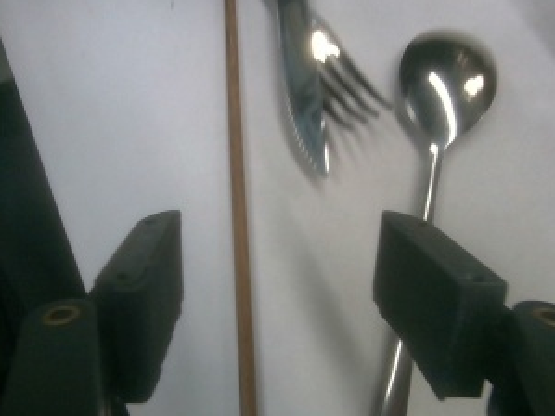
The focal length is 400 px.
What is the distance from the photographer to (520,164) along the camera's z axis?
0.163 metres

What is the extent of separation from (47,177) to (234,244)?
9.0cm

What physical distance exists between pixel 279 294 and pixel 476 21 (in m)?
0.139

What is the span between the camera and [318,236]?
0.161 m

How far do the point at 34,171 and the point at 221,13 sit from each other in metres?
0.145

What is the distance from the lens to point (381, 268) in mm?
101

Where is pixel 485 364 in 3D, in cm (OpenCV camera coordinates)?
(3.6, 2.7, 7.3)

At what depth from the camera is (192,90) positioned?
17.5 cm

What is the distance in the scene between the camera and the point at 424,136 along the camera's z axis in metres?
0.167

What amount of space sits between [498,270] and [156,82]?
0.158m

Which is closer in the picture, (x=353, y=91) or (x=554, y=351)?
(x=554, y=351)

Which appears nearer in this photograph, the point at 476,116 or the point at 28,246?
the point at 476,116

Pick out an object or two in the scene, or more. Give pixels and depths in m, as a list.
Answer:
- chopstick (240, 220): 0.163 m
- spoon handle (431, 192): 0.163 m

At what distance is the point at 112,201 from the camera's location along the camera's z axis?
0.167 m

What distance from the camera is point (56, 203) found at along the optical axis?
168 millimetres

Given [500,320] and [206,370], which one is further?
[206,370]

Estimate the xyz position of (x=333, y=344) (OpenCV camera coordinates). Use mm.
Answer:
(21, 52, 154)

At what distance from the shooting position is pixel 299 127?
16.5 cm
